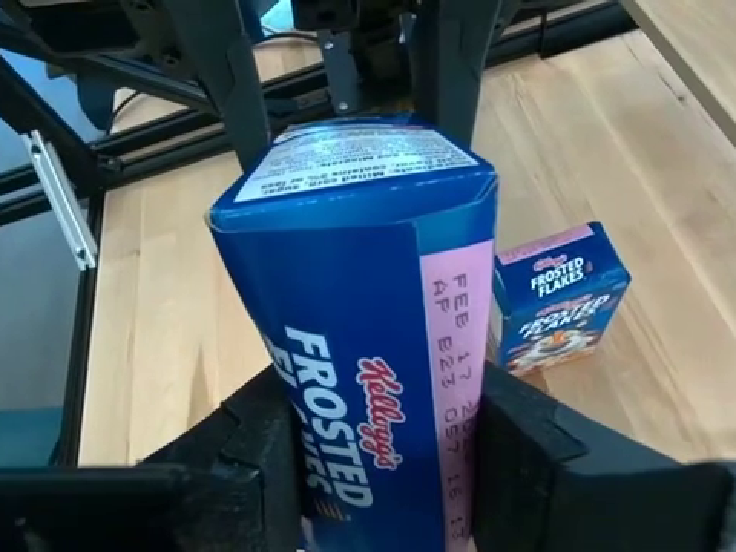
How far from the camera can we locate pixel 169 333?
0.470 metres

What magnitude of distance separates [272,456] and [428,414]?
26 mm

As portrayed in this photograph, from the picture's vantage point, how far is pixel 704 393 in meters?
0.359

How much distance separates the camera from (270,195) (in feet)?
0.238

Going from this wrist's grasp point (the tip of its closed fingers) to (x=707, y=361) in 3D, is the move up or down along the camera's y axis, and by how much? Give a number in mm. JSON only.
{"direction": "down", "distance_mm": 42}

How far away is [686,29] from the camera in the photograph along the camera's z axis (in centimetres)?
32.2

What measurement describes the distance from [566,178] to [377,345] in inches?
17.32

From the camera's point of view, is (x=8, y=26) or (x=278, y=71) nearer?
(x=8, y=26)

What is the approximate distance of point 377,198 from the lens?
68mm

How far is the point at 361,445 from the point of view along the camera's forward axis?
0.260 ft

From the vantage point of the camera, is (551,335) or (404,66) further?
(404,66)

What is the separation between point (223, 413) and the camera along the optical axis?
71 millimetres

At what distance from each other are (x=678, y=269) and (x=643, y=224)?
4.6 cm

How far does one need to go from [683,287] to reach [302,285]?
41.2 cm

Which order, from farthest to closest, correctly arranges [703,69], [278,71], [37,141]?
[278,71]
[37,141]
[703,69]

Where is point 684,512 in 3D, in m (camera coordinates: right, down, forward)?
(0.025, 0.019, 0.041)

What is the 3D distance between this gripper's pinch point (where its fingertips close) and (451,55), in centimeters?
7.5

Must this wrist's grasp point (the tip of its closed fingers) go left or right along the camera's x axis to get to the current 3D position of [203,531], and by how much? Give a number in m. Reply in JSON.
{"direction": "left", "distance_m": 0.017}

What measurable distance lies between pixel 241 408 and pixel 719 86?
0.341m

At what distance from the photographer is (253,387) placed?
81 mm

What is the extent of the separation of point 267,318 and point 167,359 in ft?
1.400

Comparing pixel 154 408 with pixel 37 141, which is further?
pixel 37 141

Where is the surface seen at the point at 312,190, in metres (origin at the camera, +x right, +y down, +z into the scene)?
(-0.008, -0.012, 0.071)

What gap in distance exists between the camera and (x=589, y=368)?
0.382 m

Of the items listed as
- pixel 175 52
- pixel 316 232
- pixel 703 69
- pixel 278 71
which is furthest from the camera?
pixel 278 71

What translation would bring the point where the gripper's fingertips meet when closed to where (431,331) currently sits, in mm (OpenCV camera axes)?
(6, -11, -37)

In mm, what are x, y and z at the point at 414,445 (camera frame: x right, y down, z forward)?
(7, 27, 79)
